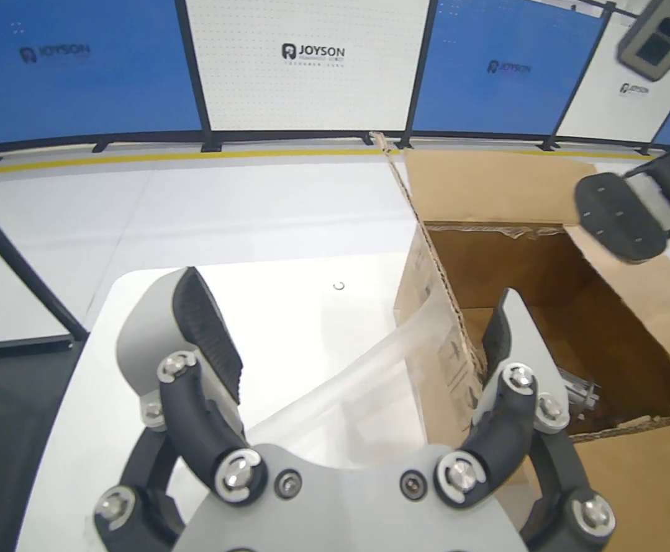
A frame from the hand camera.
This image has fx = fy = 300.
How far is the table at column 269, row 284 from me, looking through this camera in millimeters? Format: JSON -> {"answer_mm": 472}
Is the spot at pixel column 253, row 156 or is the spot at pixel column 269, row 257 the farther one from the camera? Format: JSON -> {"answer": "spot at pixel column 253, row 156"}
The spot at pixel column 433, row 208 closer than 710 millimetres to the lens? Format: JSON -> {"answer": true}
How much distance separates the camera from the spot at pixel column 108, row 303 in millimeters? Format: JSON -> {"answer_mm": 431}
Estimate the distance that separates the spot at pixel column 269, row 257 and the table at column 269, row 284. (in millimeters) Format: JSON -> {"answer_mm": 966}
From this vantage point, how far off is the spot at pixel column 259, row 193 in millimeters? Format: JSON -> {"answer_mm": 1783}
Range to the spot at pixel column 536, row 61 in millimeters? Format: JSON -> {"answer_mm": 2078}
